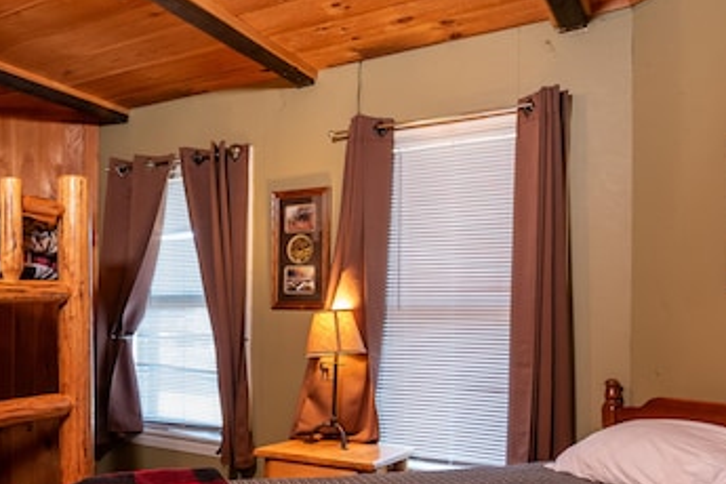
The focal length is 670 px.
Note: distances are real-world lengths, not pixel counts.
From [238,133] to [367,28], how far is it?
0.98 metres

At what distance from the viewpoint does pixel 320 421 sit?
9.79ft

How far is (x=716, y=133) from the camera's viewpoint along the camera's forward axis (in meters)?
2.47

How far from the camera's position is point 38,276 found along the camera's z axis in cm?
211

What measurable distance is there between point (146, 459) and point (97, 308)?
36.5 inches

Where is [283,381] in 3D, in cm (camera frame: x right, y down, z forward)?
(-41, 71, 329)

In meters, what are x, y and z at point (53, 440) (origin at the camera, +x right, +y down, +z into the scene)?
(-1.73, 1.11, 3.45)

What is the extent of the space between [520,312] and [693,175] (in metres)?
0.76

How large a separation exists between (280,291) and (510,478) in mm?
1680

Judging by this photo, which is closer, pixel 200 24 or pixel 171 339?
pixel 200 24

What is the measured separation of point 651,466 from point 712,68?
1413 millimetres

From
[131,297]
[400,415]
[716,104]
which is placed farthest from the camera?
[131,297]

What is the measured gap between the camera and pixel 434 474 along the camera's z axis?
6.49 feet

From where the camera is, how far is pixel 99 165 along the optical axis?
13.2ft

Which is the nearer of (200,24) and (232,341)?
(200,24)

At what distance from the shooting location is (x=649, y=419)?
227cm

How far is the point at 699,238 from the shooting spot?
2.48m

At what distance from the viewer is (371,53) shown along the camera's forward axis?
3255 mm

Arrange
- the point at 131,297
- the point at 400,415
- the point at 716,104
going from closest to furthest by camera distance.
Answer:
1. the point at 716,104
2. the point at 400,415
3. the point at 131,297

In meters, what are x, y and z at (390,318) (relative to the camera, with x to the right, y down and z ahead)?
(0.12, 0.37, 3.13)

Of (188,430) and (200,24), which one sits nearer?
(200,24)

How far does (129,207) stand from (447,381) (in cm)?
207

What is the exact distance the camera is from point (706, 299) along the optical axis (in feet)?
8.02
